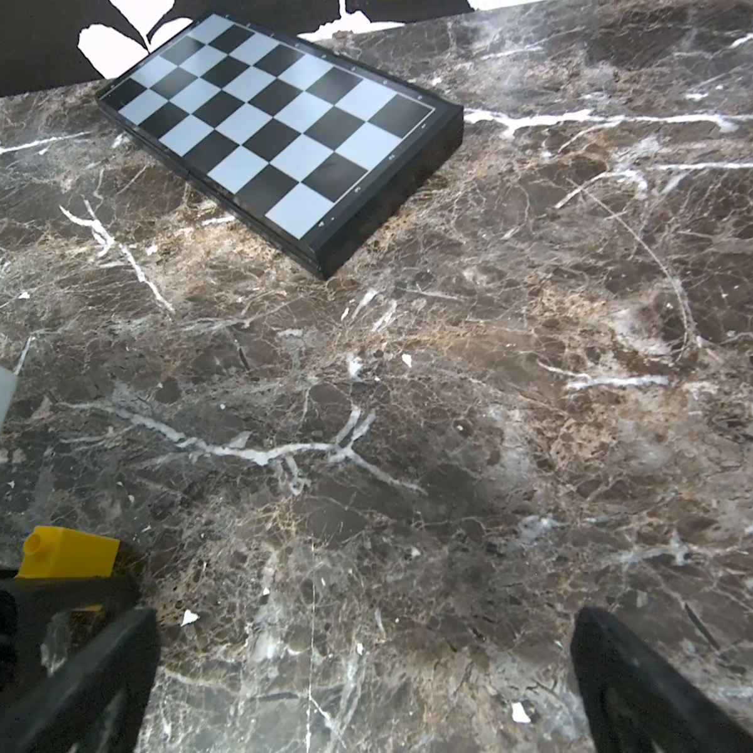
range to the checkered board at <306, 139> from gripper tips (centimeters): 28.9
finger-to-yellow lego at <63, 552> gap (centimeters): 16.6
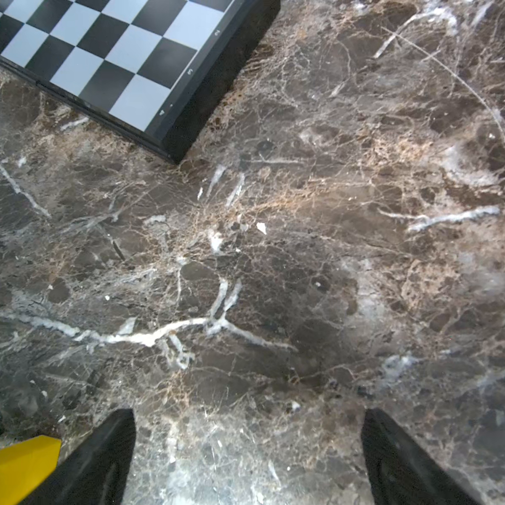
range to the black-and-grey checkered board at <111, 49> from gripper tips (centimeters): 24.0
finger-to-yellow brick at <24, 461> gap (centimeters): 13.7
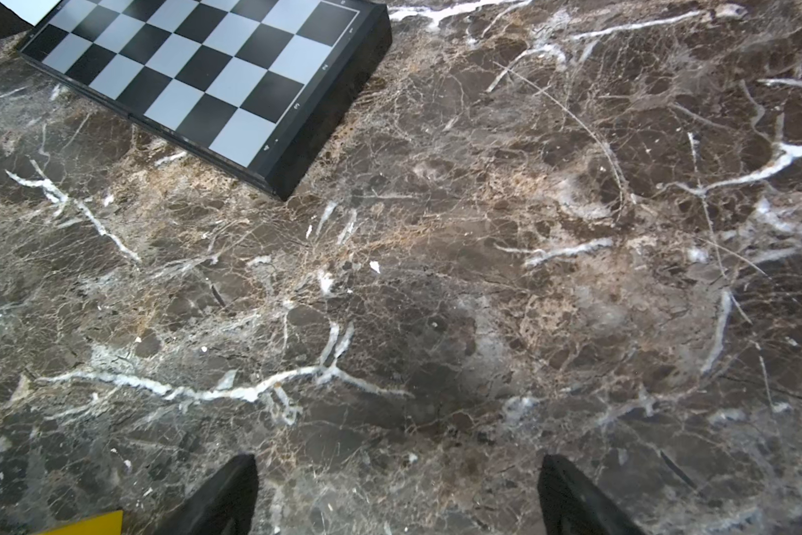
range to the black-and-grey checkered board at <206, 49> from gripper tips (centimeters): 28.1
